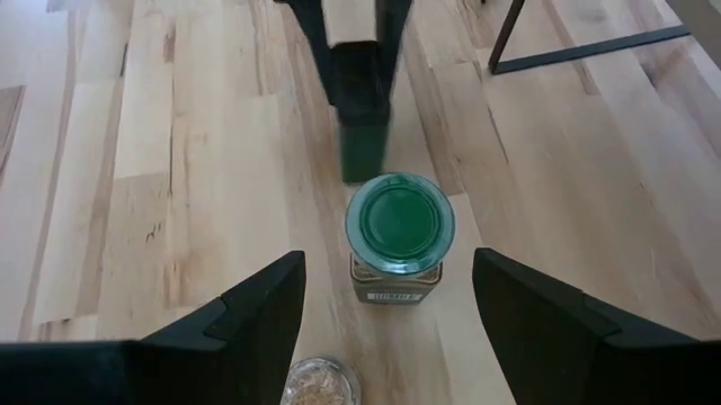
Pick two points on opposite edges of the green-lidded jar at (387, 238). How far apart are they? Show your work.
Actual span ≈ 4.2 cm
Endpoints: (348, 238), (452, 238)
Span in the image = 452 - 348 = 104 px
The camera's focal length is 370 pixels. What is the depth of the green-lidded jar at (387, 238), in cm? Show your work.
Depth = focal length · actual span / span in the image = 370 · 4.2 / 104 = 14.9 cm
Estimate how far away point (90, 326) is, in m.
0.24
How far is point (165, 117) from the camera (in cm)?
30.9
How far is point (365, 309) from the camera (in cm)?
24.3
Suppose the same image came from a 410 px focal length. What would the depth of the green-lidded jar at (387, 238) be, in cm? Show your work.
Depth = focal length · actual span / span in the image = 410 · 4.2 / 104 = 16.6 cm
